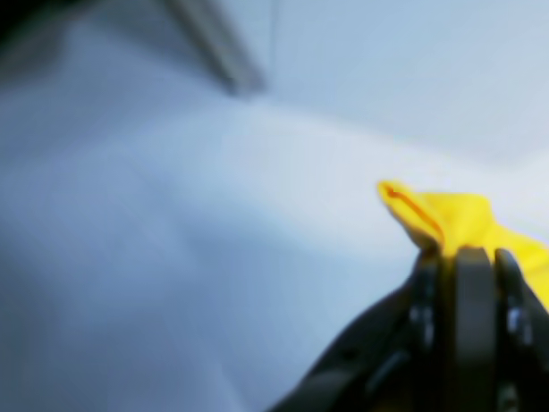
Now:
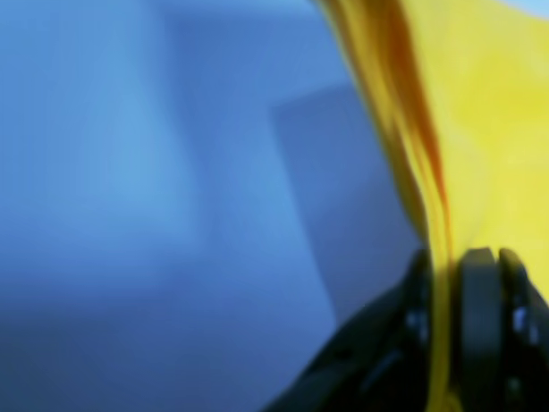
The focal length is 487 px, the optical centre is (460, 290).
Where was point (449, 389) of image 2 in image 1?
moved
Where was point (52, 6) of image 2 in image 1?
[193, 312]
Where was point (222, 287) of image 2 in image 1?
out of view
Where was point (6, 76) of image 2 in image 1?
[160, 357]
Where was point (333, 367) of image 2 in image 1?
on the gripper
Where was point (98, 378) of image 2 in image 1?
out of view
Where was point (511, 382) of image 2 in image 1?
on the gripper
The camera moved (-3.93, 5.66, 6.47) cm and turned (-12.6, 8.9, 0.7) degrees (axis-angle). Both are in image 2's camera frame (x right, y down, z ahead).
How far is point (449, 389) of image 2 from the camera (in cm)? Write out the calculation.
In image 1: it moved, so can't triangulate
Depth: about 10.0 cm
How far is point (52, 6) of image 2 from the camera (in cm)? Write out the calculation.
In image 1: (193, 312)
Lens distortion: too large to triangulate
Depth: about 16.2 cm
